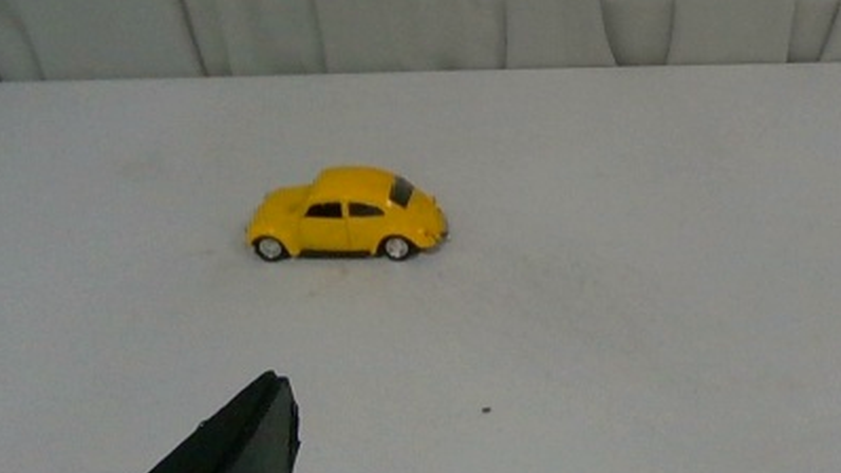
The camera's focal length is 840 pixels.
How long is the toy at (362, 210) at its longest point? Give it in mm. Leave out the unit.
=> 113
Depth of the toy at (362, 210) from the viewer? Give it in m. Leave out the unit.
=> 0.496
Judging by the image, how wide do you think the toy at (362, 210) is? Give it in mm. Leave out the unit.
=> 53
